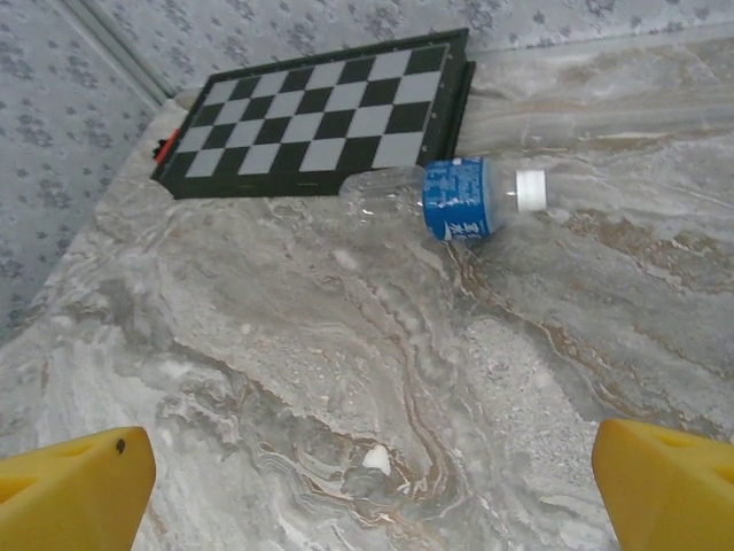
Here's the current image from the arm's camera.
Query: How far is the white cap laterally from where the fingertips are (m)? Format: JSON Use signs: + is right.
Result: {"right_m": 0.118}
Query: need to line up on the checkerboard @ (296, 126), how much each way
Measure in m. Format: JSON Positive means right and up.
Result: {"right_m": -0.076, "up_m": 0.012}
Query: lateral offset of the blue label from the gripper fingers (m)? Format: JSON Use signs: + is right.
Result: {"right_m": 0.065}
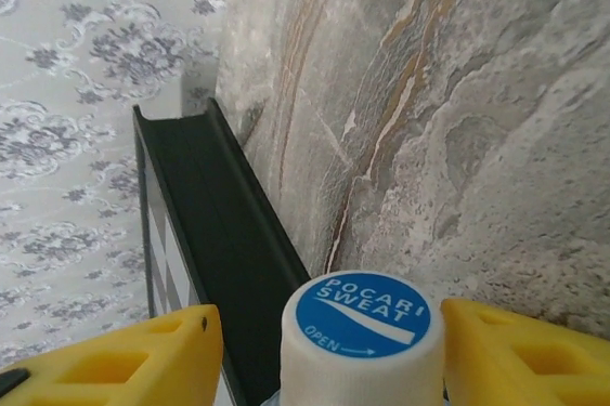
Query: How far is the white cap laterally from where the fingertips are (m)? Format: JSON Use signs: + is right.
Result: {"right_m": 0.006}
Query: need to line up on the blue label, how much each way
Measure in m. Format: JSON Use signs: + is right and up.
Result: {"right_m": 0.005, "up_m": 0.012}
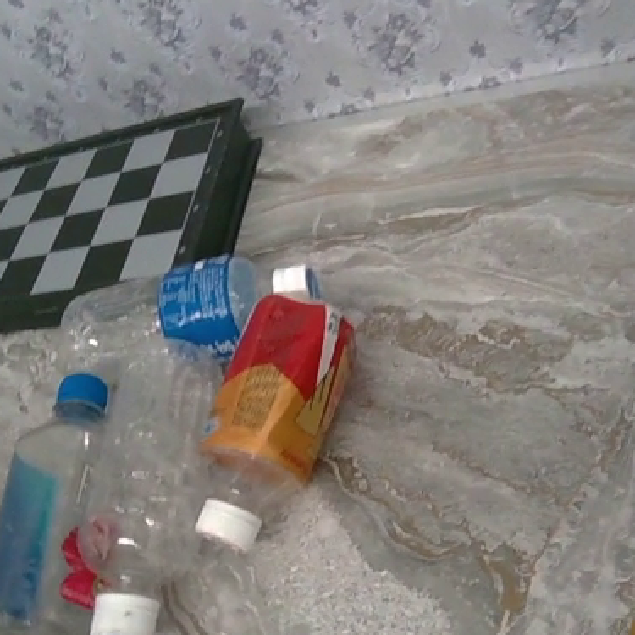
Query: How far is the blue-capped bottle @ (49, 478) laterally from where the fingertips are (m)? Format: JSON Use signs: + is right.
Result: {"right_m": -0.137}
